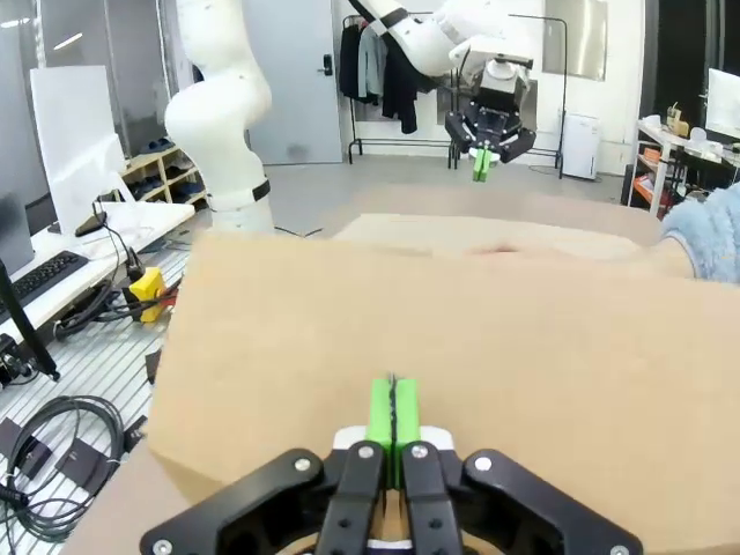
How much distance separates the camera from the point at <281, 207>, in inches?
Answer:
The distance from the camera to the point at <281, 207> is 119.2 in.
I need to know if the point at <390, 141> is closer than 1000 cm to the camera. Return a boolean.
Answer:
true
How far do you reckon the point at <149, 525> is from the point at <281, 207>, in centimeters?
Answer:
The vector from the point at <149, 525> to the point at <281, 207> has a length of 293.6 cm.
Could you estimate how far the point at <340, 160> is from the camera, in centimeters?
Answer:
Seen from the camera, the point at <340, 160> lies at a depth of 392.7 cm.
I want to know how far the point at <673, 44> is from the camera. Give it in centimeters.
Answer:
The estimated depth of the point at <673, 44> from the camera is 255.9 cm.
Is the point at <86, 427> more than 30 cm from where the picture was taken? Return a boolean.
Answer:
true
